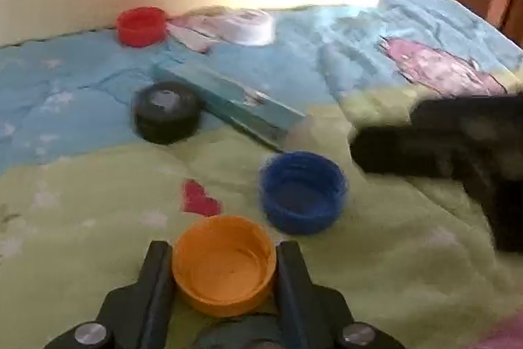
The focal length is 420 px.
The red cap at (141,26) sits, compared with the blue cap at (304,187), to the left in the photo.
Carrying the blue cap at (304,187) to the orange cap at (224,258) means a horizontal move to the left in the frame.
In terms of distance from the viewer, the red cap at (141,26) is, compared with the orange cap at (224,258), farther.
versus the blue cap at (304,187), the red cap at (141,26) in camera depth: farther
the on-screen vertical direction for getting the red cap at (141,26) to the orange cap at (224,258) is down
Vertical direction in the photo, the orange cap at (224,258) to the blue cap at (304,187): up.
